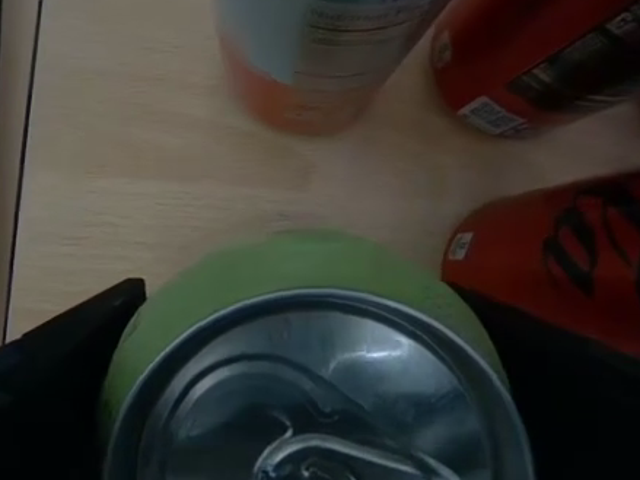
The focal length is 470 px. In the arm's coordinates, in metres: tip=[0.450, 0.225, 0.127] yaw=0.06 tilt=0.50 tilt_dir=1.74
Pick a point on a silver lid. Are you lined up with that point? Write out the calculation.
Silver lid: at (314, 384)
Where the gripper would land: (294, 304)
Gap right in the picture ≈ 0.001 m
Gap up in the picture ≈ -0.010 m
Picture right, in the arm's axes = (cos(yaw), sin(yaw)) = (cos(0.06), sin(0.06)) = (0.998, 0.060)
Picture up, in the arm's axes = (-sin(yaw), cos(yaw)) = (-0.060, 0.998)
Move = gap right × picture right + gap up × picture up = 0.001 × (0.998, 0.060) + (-0.010) × (-0.060, 0.998) = (0.002, -0.010) m
Target = tip + move = (0.450, 0.225) + (0.002, -0.010) = (0.452, 0.215) m
Distance to move = √(0.002² + (-0.010)²) = 0.010 m
Lined up (within 0.02 m)? 0.010 < 0.02, so yes
